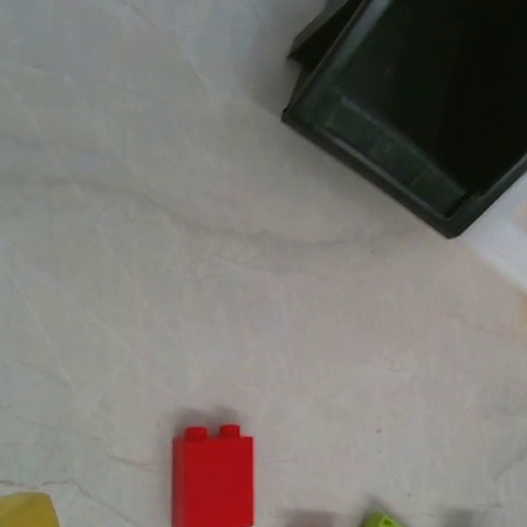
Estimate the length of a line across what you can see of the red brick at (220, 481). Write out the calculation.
True size ≈ 3.4 cm
Edges: (172, 481), (253, 481)
Size in the image = 253 - 172 = 81 px
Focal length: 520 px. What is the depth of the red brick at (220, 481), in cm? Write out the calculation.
Distance = focal length * true size / size in the image = 520 * 3.4 / 81 = 21.8 cm
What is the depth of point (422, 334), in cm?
31.3
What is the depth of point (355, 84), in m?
0.29
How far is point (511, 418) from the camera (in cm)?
35.6
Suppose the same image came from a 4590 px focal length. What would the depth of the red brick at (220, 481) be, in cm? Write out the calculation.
Distance = focal length * true size / size in the image = 4590 * 3.4 / 81 = 192.7 cm
